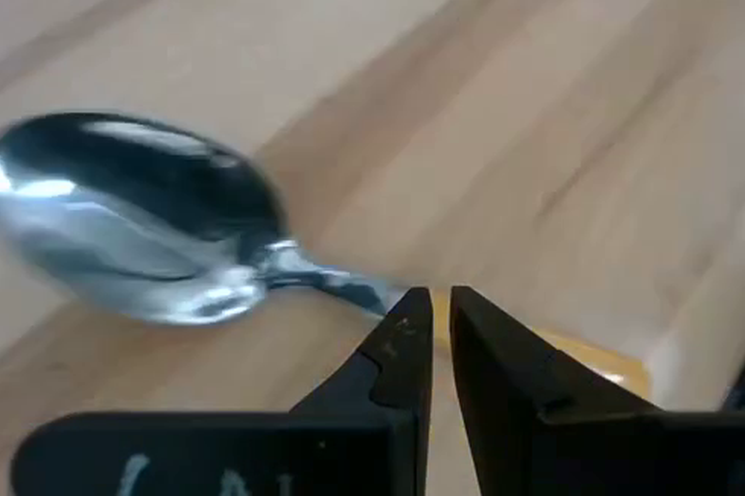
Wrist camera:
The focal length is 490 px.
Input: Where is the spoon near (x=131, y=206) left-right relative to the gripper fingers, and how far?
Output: left by 66 millimetres
